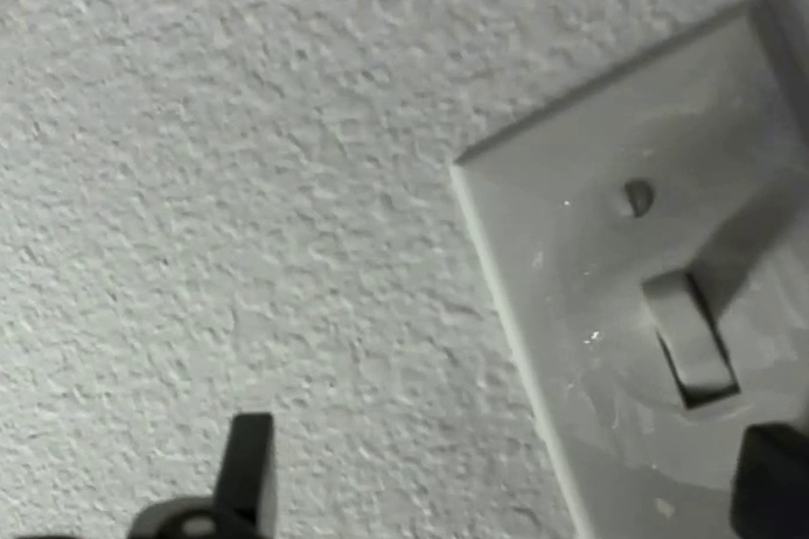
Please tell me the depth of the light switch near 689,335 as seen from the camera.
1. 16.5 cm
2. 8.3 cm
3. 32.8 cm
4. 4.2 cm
1.
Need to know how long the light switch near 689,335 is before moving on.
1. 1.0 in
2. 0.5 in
1.
